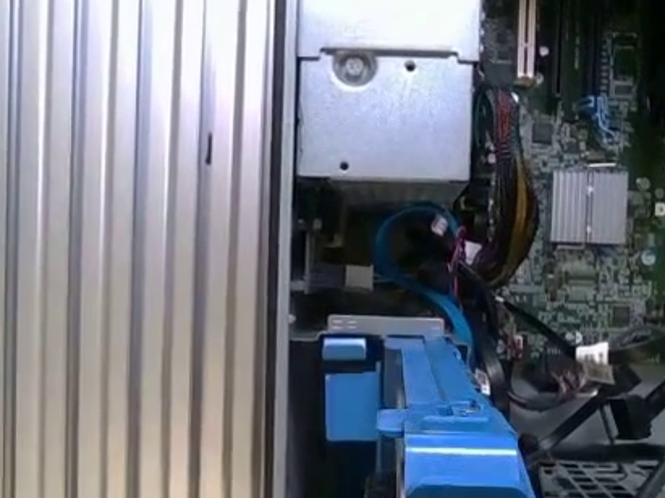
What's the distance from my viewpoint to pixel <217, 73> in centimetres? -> The camera is 41.3 cm from pixel <217, 73>.
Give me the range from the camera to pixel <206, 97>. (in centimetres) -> 41.3 cm, roughly.
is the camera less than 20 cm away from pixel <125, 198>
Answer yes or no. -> No.
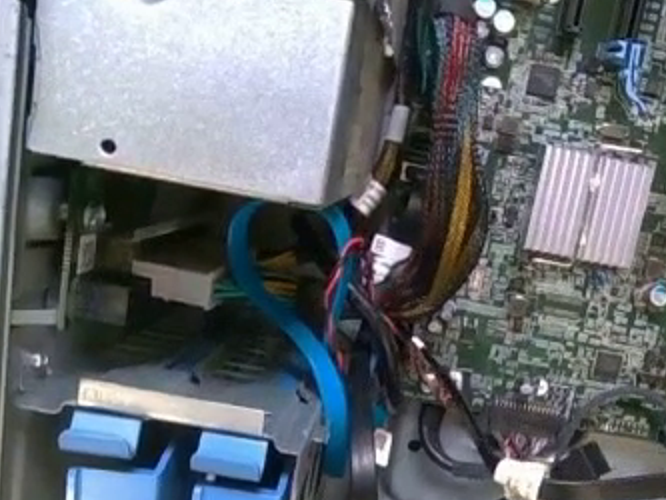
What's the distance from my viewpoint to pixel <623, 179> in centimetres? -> The camera is 29.5 cm from pixel <623, 179>.
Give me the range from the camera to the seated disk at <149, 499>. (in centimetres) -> 19.5 cm, roughly.
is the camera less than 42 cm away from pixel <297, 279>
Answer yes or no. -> Yes.
